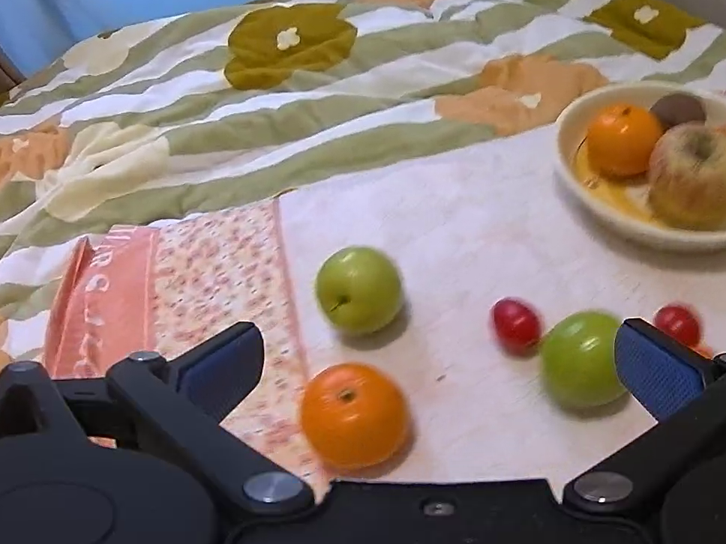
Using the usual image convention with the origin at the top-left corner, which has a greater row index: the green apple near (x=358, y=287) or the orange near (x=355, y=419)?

The orange

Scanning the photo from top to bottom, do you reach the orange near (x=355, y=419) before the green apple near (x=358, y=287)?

No

